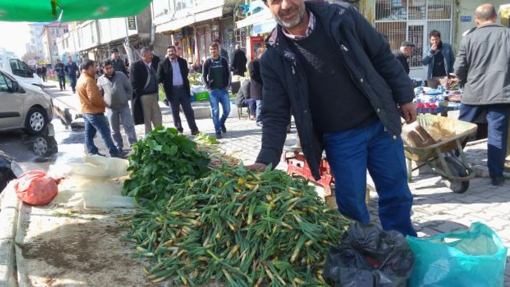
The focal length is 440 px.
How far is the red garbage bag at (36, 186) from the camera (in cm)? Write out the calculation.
Edges: (14, 187), (57, 187)
Real span ≈ 36.1 cm
Span in the image = 57 - 14 = 43 px
Distance from the camera = focal length · real span / span in the image = 440 · 36.1 / 43 = 369.4 cm
